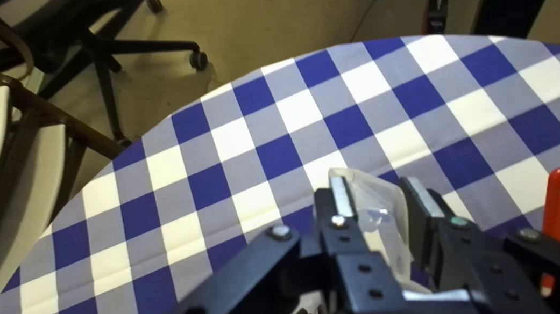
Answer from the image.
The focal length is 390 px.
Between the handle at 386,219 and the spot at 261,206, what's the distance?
25.5 centimeters
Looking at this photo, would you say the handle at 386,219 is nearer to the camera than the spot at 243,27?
yes
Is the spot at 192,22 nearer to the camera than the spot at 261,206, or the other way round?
the spot at 261,206
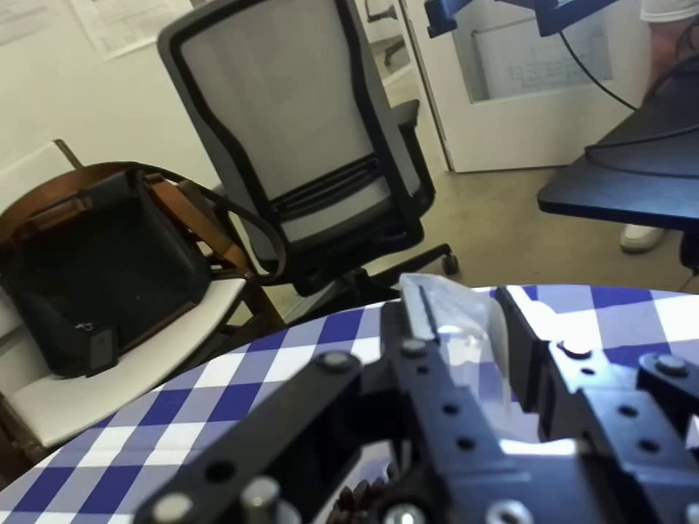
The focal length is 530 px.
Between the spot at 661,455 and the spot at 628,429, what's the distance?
0.7 centimeters
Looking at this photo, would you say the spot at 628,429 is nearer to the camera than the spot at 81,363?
yes
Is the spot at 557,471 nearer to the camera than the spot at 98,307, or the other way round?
the spot at 557,471
